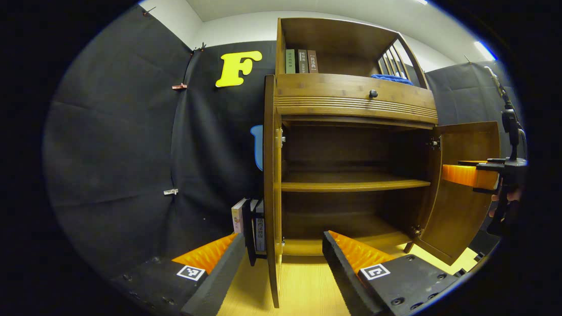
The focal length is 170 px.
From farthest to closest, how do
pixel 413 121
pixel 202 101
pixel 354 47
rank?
1. pixel 202 101
2. pixel 354 47
3. pixel 413 121

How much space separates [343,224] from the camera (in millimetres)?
697

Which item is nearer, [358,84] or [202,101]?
[358,84]

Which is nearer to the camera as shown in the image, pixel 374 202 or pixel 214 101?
pixel 374 202

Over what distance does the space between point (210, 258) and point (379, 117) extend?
51.5 cm

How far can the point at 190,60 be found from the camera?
843 millimetres

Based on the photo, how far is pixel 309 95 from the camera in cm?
42.9

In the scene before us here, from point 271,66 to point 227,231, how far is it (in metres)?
1.282

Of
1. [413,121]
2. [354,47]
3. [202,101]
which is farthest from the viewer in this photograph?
[202,101]

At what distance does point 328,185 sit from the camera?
0.472 metres

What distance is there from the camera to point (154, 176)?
26.47 inches

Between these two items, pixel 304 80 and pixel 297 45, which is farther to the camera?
pixel 297 45

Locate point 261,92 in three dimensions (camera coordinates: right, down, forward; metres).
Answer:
(-0.116, -0.442, 0.883)

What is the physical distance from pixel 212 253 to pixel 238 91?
977mm

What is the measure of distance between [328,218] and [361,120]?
61.2 cm

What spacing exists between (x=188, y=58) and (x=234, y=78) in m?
0.457

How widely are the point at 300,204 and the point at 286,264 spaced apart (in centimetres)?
37.5

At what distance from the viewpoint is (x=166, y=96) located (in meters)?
0.715

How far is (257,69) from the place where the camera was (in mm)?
885

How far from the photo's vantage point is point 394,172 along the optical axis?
632mm

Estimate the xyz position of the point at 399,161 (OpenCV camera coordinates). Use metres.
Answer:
(0.572, 0.018, 0.630)

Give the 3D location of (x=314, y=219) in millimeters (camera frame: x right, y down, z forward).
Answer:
(178, 373, 791)

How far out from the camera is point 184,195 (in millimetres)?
877
